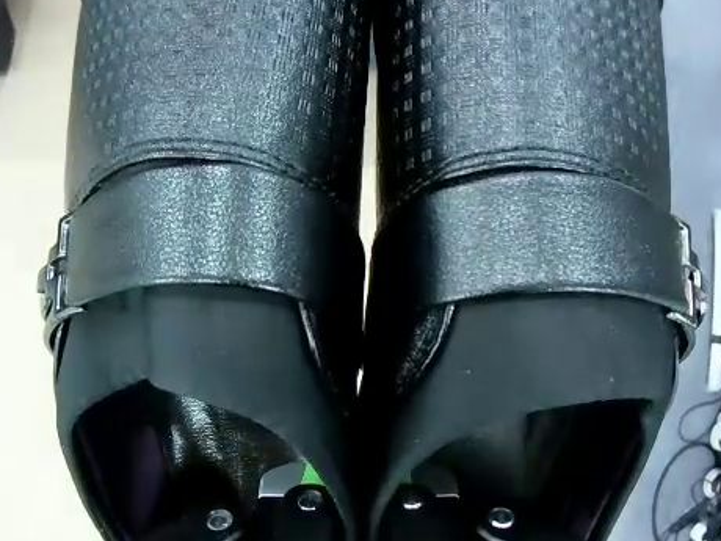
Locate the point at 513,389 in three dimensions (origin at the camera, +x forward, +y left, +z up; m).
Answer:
(0.094, -0.026, -0.020)

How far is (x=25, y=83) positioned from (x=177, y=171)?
37.0 centimetres

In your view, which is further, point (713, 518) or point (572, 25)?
point (713, 518)

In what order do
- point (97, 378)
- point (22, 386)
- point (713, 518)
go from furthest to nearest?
point (713, 518)
point (22, 386)
point (97, 378)

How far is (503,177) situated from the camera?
0.102 m

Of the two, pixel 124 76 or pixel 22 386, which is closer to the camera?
pixel 124 76

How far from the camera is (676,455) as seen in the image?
1305 mm

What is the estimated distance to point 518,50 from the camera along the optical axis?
0.344 feet

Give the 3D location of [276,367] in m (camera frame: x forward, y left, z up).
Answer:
(0.098, 0.015, -0.017)

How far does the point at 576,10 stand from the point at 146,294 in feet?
0.335

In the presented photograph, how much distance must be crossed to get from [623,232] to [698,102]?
1550 millimetres

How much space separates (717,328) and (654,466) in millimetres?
401

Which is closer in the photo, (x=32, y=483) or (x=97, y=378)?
(x=97, y=378)

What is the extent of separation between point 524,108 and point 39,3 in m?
0.429

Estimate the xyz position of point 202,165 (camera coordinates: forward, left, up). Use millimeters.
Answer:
(101, 29, 20)

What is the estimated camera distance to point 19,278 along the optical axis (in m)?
0.369

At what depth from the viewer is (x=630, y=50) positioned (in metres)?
0.108

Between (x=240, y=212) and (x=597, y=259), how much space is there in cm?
6.4

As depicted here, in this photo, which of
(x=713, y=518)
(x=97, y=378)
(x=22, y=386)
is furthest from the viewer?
(x=713, y=518)

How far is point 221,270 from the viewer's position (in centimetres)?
9.6

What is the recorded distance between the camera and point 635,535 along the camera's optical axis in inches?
51.04

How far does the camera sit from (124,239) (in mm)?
98

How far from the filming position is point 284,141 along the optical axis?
10.7 centimetres
